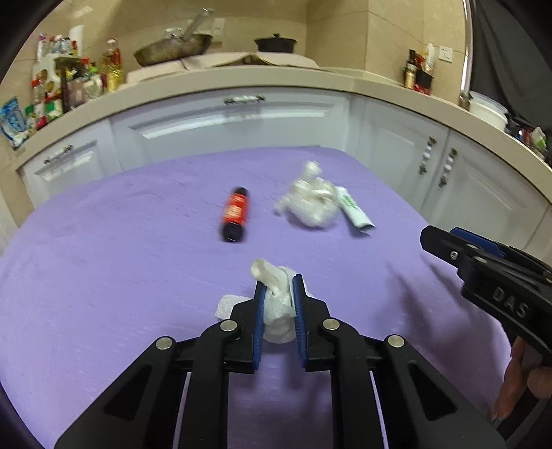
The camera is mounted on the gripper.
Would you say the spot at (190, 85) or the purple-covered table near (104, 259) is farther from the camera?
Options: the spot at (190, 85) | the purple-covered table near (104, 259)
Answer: the spot at (190, 85)
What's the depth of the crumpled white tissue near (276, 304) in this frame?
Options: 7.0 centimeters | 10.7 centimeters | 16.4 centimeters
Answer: 10.7 centimeters
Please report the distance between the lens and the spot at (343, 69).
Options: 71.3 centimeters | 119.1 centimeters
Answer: 71.3 centimeters
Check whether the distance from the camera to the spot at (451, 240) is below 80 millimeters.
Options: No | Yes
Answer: No
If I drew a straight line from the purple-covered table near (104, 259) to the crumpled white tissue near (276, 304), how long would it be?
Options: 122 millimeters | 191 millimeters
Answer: 191 millimeters
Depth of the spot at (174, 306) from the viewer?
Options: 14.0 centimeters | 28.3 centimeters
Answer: 14.0 centimeters
